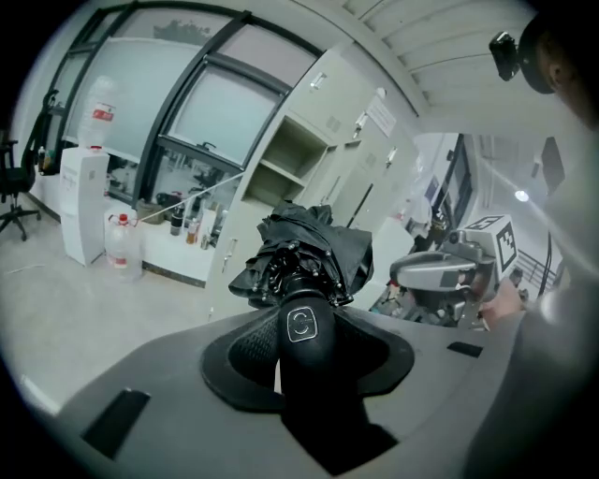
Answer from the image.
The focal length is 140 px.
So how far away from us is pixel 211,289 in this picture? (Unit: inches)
27.6 inches
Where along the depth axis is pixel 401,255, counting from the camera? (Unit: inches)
43.9 inches
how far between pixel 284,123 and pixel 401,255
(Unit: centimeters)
133.6 centimeters
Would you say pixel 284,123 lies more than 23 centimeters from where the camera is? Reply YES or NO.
YES
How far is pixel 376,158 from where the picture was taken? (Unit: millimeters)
701 millimeters
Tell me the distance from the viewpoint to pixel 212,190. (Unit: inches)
45.1 inches
